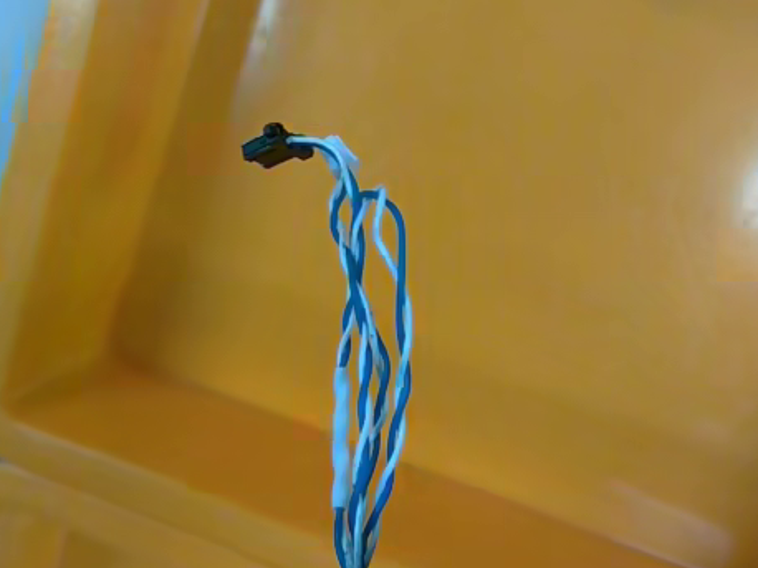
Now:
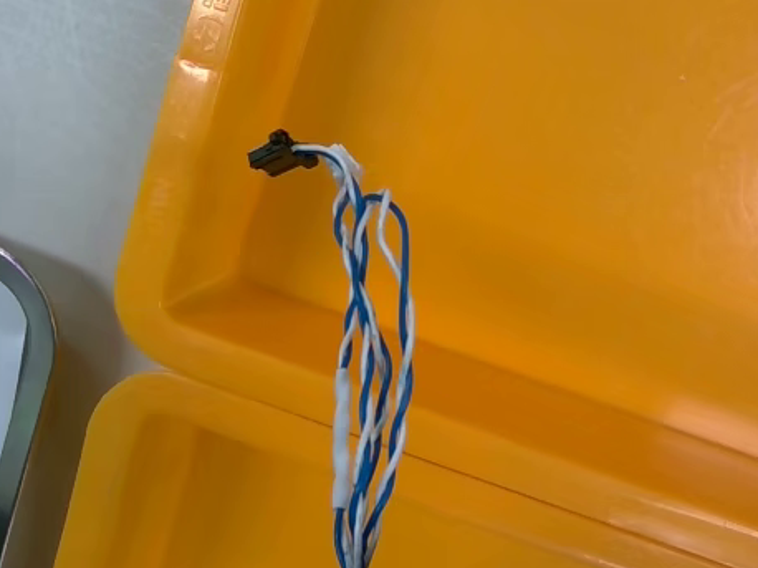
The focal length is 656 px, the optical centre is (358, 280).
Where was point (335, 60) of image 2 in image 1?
[199, 148]
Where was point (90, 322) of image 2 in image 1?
out of view
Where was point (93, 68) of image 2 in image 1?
out of view
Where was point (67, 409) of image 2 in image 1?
out of view
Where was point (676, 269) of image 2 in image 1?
[526, 357]
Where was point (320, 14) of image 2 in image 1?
[184, 103]
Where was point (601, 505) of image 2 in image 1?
out of view
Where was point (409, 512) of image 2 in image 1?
out of view
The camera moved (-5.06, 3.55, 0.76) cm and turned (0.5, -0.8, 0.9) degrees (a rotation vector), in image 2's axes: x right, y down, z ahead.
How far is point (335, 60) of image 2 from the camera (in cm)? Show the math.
In image 1: (199, 148)
Lens distortion: small
With the camera's turn undone = (199, 148) rotated by (-0.5, 0.8, -0.9) degrees = (207, 157)
Shift in x = 207 - 335 = -128 px
Pixels from centre = 207 - 358 = -151 px
Depth = (focal length * move right - pixels from centre * move ahead) / shift = (656 * (-5.06) - (-151) * 0.76) / (-128) = (-3319.36 - (-114.76)) / (-128) = -3204.6 / (-128) = 25.0 cm
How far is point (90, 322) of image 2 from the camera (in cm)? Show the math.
In image 1: out of view, so can't triangulate
Estimated depth ≈ 28.1 cm
